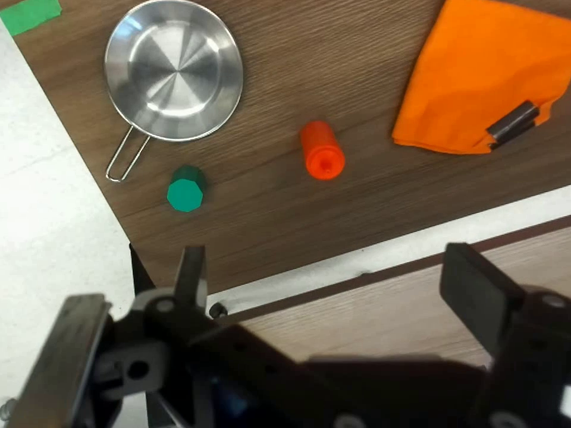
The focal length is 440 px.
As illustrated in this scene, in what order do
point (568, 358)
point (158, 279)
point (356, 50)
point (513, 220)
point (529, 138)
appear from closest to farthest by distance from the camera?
1. point (568, 358)
2. point (356, 50)
3. point (529, 138)
4. point (158, 279)
5. point (513, 220)

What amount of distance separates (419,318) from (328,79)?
0.280 metres

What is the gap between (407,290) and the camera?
48.0 cm

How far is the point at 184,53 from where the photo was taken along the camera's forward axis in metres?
0.430

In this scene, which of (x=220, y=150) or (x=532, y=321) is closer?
(x=532, y=321)

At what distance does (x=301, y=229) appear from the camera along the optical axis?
1.765 ft

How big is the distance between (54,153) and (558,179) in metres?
1.164

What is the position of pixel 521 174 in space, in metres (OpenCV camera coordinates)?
(0.267, -0.045, 0.524)

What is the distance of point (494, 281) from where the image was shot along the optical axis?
0.136m

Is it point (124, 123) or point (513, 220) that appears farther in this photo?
point (513, 220)

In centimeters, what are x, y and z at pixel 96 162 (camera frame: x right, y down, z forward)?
(-21.4, -5.8, 47.8)

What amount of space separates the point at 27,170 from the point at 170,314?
1300 millimetres

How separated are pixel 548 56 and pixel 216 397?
491mm

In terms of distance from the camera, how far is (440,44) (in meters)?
0.436

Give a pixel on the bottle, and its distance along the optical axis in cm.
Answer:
[322, 151], 40.8 cm

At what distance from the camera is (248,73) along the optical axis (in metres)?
0.447

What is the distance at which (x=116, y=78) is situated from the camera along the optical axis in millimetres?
425

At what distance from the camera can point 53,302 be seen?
4.600 ft
